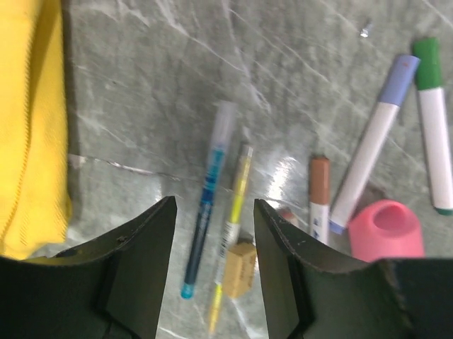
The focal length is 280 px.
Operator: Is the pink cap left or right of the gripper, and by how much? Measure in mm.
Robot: 104 millimeters to the right.
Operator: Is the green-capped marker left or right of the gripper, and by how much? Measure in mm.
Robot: 142 millimeters to the right.
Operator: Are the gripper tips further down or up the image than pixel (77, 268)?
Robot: Up.
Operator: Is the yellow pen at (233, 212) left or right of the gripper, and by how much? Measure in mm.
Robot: 11 millimeters to the right.
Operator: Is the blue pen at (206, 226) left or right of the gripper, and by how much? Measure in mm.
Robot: 7 millimeters to the left.
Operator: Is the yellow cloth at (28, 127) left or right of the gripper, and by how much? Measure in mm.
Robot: 105 millimeters to the left.
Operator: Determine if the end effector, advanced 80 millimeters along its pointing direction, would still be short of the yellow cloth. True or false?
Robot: False.
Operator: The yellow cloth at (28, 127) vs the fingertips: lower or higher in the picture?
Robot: Higher.
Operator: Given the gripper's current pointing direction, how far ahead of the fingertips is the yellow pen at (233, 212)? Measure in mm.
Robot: 16 millimeters.
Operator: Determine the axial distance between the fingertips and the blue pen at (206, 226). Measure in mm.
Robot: 11 millimeters.
